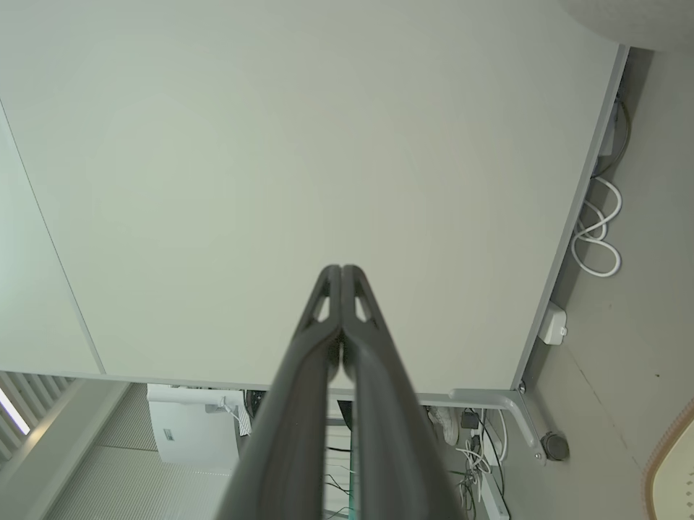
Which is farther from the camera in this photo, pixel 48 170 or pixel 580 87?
pixel 48 170

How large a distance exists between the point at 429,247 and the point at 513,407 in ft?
1.80

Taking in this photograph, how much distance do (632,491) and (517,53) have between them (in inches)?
32.45

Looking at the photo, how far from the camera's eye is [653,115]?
616 millimetres

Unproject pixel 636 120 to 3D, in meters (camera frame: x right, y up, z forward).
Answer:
(0.551, 0.265, 0.657)

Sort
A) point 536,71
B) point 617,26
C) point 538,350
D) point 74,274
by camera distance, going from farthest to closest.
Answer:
point 538,350 > point 74,274 > point 536,71 > point 617,26

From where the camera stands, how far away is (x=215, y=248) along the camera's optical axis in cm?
80.6

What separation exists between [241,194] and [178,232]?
178 mm

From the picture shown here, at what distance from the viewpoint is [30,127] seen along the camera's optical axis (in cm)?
67.0

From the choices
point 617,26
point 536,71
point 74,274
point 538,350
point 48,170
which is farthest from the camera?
point 538,350

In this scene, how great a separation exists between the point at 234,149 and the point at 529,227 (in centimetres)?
63.2

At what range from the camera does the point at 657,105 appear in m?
0.60

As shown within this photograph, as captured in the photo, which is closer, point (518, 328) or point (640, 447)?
point (640, 447)

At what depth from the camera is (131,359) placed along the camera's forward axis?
3.260 ft

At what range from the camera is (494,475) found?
129.1 centimetres

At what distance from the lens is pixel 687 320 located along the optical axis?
1.790 ft

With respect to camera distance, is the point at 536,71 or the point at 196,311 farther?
the point at 196,311

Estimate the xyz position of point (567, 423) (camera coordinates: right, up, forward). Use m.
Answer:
(0.539, -0.401, 0.857)

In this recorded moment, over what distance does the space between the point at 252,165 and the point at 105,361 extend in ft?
2.49

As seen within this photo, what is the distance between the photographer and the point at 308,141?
26.92 inches

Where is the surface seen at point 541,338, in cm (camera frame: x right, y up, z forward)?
(51.2, -20.8, 93.4)

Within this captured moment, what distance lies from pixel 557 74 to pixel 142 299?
102.0cm

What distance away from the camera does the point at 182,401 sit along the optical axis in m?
1.25
